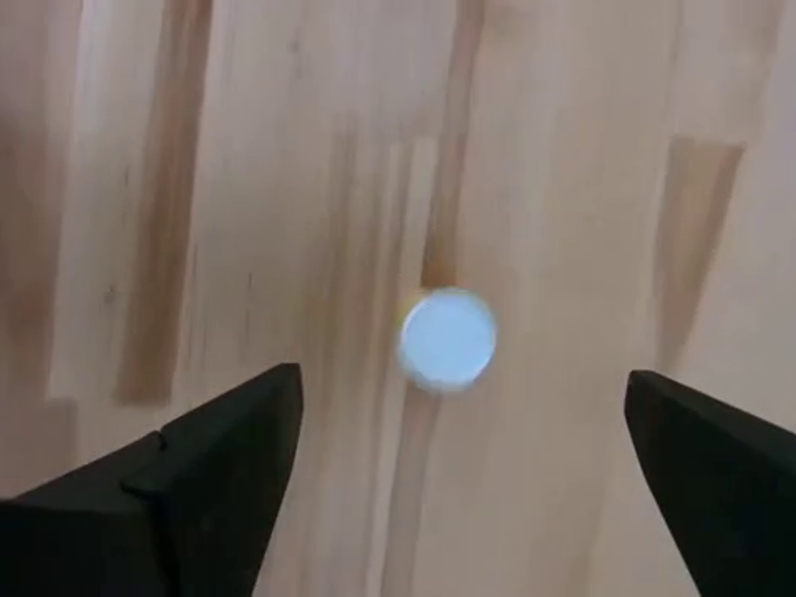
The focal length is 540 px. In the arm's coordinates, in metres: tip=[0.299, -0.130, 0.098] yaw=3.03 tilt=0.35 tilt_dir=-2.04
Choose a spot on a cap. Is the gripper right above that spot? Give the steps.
Cap: pixel (446, 339)
Where the gripper would land: (438, 365)
Offset right in the picture ≈ 0.003 m
Offset up in the picture ≈ 0.008 m
Picture right, in the arm's axes = (cos(yaw), sin(yaw)) = (cos(3.03), sin(3.03)) = (-0.994, 0.111)
Picture up, in the arm's axes = (-sin(yaw), cos(yaw)) = (-0.111, -0.994)
Move = offset right · picture right + offset up · picture up = 0.003 · (-0.994, 0.111) + 0.008 · (-0.111, -0.994) = (-0.004, -0.008) m
Goal = tip + move = (0.299, -0.130) + (-0.004, -0.008) = (0.295, -0.138) m
Length of the move = √((-0.004)² + (-0.008)²) = 0.009 m
Lined up (within 0.02 m)? 0.009 < 0.02, so yes
